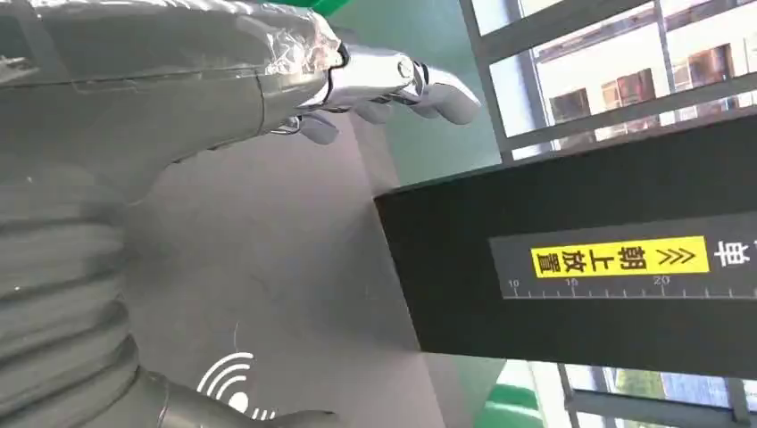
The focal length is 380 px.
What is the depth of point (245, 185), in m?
0.207
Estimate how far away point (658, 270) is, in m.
0.192
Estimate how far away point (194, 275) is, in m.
0.177
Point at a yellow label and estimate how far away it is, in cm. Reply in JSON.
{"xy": [666, 256], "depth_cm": 18.8}
